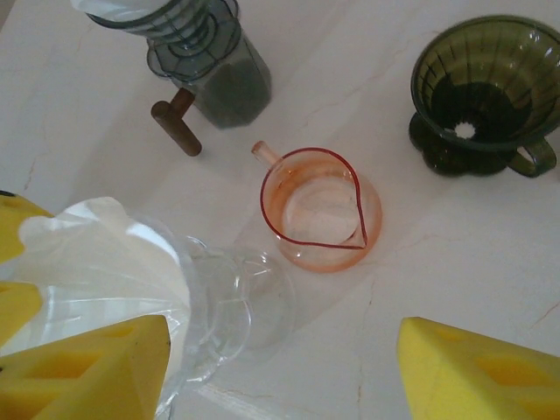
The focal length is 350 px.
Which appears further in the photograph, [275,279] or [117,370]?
[275,279]

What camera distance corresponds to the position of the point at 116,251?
0.581 feet

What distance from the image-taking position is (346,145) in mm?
344

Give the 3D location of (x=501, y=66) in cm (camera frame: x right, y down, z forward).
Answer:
(17.5, -11.3, 26.7)

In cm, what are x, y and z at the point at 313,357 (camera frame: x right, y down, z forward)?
(3.1, 13.1, 30.6)

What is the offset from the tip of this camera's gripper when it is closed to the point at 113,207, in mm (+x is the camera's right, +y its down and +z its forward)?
(-81, -35, 72)

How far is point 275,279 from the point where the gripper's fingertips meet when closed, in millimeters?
241

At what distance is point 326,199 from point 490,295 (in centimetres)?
16.1

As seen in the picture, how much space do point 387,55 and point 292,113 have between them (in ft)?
0.373

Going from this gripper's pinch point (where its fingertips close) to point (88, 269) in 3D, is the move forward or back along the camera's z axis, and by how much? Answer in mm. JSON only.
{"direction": "forward", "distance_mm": 90}

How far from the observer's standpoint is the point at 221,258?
35.2cm

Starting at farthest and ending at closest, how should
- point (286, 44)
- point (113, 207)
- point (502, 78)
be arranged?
point (286, 44), point (502, 78), point (113, 207)

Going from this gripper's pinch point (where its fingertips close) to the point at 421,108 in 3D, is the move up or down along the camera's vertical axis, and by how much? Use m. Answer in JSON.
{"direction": "up", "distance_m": 0.108}

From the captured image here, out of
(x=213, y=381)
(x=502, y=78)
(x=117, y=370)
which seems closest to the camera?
(x=117, y=370)

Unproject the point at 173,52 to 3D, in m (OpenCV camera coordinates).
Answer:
(-0.093, -0.139, 0.303)

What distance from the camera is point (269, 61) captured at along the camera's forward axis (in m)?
0.394

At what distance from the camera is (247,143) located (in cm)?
37.7

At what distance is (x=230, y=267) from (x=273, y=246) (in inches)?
1.92

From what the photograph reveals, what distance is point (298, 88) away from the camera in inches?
14.76

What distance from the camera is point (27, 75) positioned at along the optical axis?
511mm

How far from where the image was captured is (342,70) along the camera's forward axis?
36.5 cm

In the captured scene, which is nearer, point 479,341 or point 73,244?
point 479,341

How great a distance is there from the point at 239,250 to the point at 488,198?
234mm

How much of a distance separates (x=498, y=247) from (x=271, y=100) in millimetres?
263

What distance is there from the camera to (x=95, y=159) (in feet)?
1.421

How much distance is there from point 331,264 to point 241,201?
11.3 centimetres
